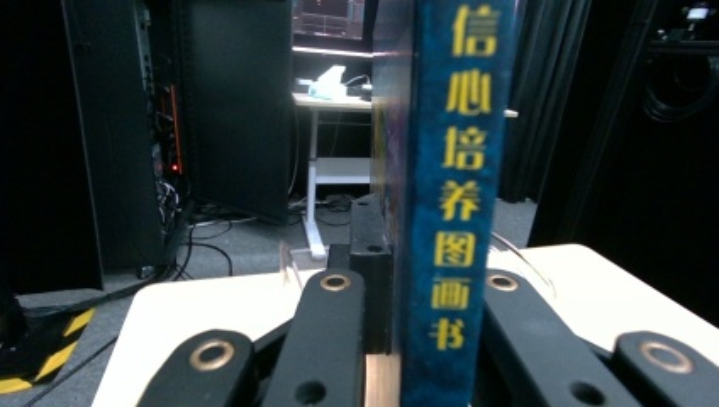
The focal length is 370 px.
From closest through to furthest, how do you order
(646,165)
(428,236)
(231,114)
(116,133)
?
1. (428,236)
2. (116,133)
3. (646,165)
4. (231,114)

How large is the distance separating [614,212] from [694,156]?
34.1cm

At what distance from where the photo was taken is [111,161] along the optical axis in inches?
50.30

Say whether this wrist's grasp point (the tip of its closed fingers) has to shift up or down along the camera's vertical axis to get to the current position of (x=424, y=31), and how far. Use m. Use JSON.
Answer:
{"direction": "up", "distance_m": 0.030}

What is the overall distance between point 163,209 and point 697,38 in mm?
2117

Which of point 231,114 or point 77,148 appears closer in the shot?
point 77,148

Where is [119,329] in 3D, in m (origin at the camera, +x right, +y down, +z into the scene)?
(-0.812, 0.427, 1.235)

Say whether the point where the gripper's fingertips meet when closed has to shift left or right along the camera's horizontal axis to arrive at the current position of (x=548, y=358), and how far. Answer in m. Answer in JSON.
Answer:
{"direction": "right", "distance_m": 0.019}

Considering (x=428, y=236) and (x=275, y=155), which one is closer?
(x=428, y=236)

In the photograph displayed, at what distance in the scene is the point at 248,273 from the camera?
1.649m

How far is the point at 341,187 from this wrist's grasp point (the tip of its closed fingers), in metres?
2.283

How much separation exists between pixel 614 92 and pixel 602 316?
1.195m

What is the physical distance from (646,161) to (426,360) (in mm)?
1748

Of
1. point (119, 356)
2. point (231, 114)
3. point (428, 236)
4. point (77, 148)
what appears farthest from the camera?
point (231, 114)

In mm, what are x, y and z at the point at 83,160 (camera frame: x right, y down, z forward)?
(-834, -133, 1104)

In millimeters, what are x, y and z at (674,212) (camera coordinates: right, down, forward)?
(1155, 32, 1335)

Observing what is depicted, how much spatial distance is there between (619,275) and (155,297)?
76.0cm

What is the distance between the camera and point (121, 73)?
1.183m

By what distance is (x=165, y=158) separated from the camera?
1.783 m

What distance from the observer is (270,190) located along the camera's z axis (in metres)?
1.773

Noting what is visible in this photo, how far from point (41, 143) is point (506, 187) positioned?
261.8cm

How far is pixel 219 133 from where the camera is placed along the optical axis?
179.4 centimetres

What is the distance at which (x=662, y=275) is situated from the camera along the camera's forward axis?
4.533 ft

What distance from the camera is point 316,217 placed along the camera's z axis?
7.014 ft

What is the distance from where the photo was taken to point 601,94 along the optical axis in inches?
55.52

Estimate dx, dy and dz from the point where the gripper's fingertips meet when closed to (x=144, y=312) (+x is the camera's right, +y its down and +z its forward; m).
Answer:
(-0.284, 0.132, 0.352)

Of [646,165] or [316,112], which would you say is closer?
[646,165]
